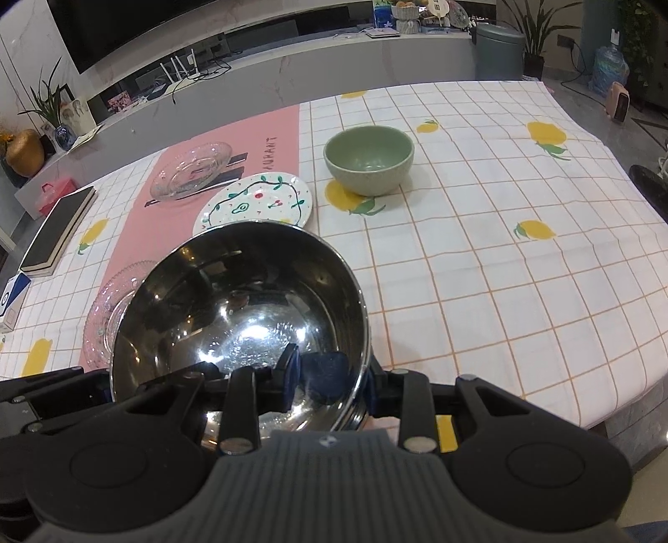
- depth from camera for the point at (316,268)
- 14.9 centimeters
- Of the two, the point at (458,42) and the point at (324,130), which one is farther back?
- the point at (458,42)
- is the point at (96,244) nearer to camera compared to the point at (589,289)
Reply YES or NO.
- NO
